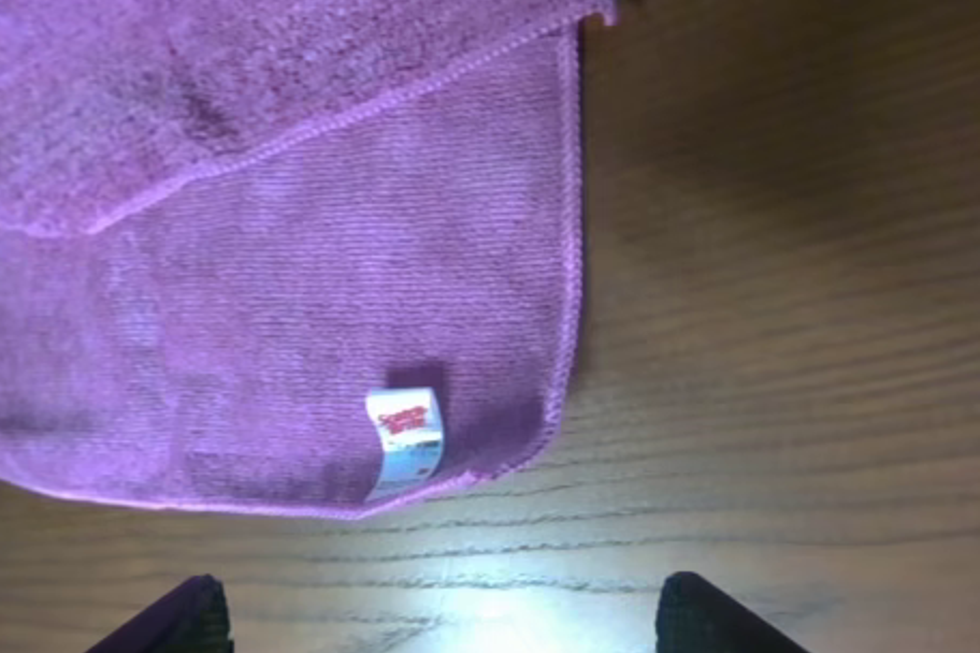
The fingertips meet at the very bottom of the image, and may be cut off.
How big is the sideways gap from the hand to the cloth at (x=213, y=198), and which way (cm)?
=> Left: 7.3 centimetres
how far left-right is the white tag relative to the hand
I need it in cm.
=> Left: 1.0 centimetres
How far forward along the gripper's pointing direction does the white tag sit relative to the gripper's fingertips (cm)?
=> 11.7 centimetres
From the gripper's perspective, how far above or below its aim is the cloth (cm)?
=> Up: 2.9 centimetres
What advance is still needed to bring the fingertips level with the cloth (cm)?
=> 15.7 centimetres
